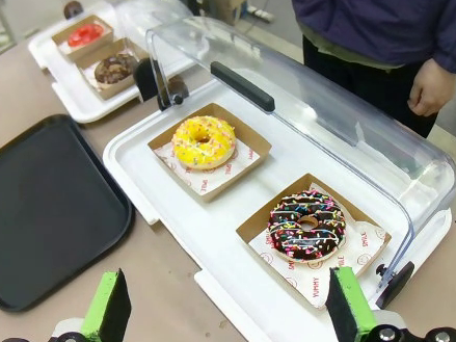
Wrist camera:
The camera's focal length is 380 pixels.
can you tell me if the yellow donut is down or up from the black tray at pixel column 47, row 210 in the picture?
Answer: Up
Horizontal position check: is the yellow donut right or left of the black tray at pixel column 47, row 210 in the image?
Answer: Right
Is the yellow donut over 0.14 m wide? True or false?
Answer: False
